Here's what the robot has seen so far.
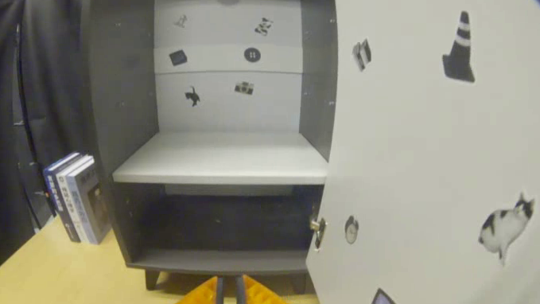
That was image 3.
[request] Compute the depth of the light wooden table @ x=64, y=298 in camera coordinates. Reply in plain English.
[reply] Relative to the camera, the light wooden table @ x=64, y=298 sits at a depth of 351 mm.
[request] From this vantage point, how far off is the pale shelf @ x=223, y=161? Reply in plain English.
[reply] The camera sees the pale shelf @ x=223, y=161 at a depth of 419 mm.
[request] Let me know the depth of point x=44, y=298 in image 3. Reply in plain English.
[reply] The distance from the camera to point x=44, y=298 in image 3 is 324 mm.
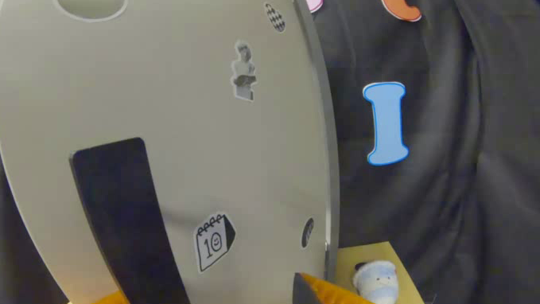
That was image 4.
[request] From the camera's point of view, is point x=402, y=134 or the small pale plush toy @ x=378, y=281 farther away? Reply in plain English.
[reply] Checking the small pale plush toy @ x=378, y=281 against point x=402, y=134, the farther from the camera turns out to be point x=402, y=134.
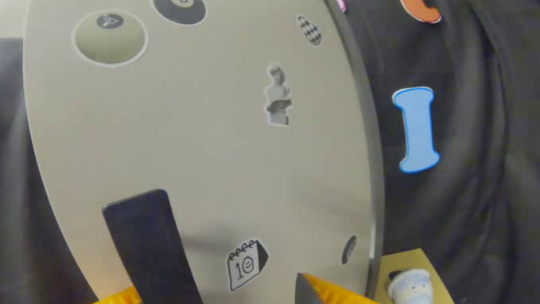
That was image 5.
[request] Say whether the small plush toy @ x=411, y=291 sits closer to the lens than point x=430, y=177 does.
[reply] Yep
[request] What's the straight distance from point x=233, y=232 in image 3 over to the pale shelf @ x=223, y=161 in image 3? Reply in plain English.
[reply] A string stretched from point x=233, y=232 in image 3 to the pale shelf @ x=223, y=161 in image 3 would measure 187 mm.
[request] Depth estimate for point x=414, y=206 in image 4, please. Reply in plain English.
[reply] Measured from the camera, point x=414, y=206 in image 4 is 981 mm away.
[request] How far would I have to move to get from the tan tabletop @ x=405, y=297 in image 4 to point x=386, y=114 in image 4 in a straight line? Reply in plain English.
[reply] The distance from the tan tabletop @ x=405, y=297 in image 4 to point x=386, y=114 in image 4 is 705 mm.
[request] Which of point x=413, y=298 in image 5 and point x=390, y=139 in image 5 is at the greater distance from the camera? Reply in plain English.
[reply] For point x=413, y=298 in image 5 versus point x=390, y=139 in image 5, the deeper object is point x=390, y=139 in image 5.
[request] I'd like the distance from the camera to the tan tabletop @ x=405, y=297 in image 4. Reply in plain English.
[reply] The tan tabletop @ x=405, y=297 in image 4 appears at a camera distance of 597 mm.
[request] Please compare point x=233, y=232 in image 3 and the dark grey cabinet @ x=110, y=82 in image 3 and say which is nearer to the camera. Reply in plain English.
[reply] Between the dark grey cabinet @ x=110, y=82 in image 3 and point x=233, y=232 in image 3, the nearer to the camera turns out to be the dark grey cabinet @ x=110, y=82 in image 3.
